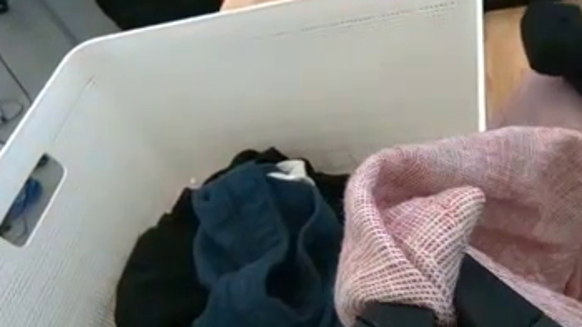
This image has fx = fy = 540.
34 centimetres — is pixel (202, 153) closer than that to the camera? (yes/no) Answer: No.
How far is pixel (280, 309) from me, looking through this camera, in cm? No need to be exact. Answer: 38 centimetres.
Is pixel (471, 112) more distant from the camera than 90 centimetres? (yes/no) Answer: No.
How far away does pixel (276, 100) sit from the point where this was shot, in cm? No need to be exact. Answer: 51 centimetres.
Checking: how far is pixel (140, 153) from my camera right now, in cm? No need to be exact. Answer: 57 centimetres.
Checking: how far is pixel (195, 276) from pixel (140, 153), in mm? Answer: 174 millimetres.
